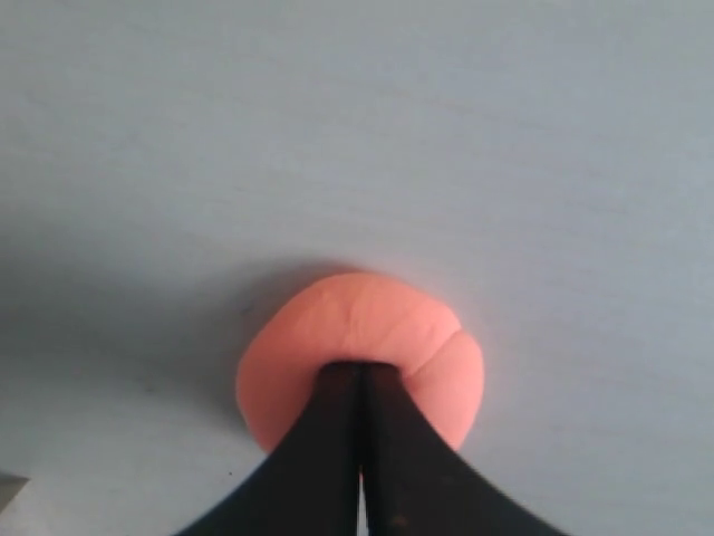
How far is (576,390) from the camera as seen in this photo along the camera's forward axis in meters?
0.12

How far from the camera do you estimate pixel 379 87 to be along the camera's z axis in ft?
0.35

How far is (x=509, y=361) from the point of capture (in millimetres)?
123

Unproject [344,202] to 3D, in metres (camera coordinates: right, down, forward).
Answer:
(-0.002, -0.009, 0.114)

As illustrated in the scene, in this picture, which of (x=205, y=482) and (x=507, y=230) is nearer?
(x=507, y=230)

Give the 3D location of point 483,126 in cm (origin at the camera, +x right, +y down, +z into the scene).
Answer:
(2.5, -2.3, 10.9)

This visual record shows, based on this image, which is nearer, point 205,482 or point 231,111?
point 231,111

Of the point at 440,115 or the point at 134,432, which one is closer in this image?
the point at 440,115

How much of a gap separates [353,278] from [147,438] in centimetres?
6.5

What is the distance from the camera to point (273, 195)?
4.48 inches

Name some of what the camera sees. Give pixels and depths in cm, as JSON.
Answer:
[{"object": "clay", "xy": [368, 328], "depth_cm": 11.0}]

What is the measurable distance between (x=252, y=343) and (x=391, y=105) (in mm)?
57

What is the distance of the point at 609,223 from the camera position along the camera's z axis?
0.372ft

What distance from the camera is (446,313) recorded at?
0.376 feet

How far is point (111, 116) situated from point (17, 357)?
6.1 centimetres

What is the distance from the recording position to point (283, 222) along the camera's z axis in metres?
0.12

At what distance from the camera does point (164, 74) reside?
108 mm

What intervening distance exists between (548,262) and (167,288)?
8.2 cm
